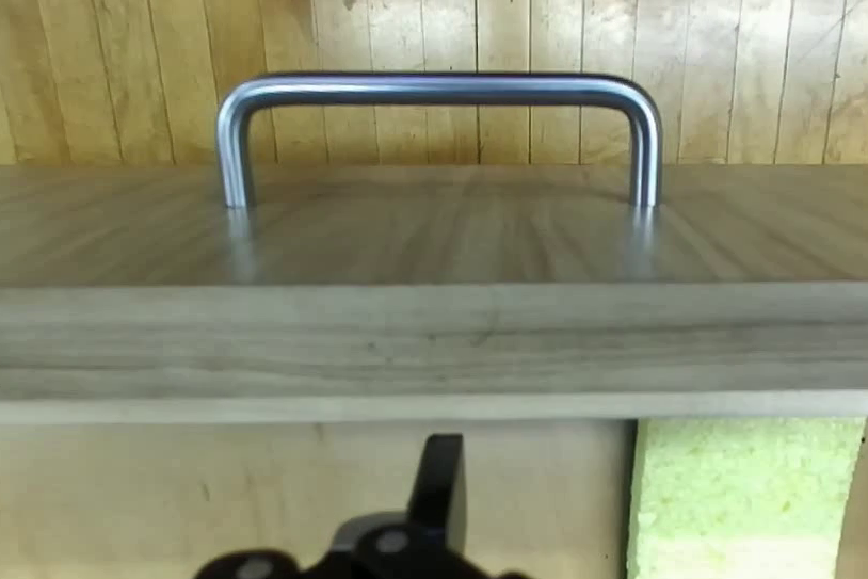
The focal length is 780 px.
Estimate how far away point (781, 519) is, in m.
0.249
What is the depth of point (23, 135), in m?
0.871
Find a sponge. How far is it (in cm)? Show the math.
Pixel: (740, 530)
Edge pixels: (629, 528), (842, 528)
Apparent size = 842 - 629 = 213 px
Actual size ≈ 6.8 cm
Depth = focal length * actual size / apparent size = 780 * 6.8 / 213 = 24.9 cm
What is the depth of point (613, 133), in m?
0.898
